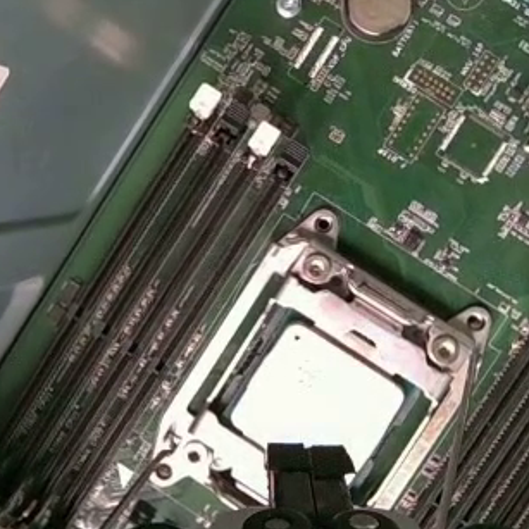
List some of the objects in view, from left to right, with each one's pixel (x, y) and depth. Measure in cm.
1. black memory slot: [81, 424], 21.7 cm
2. black memory slot: [95, 369], 21.7 cm
3. black memory slot: [233, 242], 21.2 cm
4. silver screw: [317, 266], 20.8 cm
5. silver screw: [443, 348], 20.6 cm

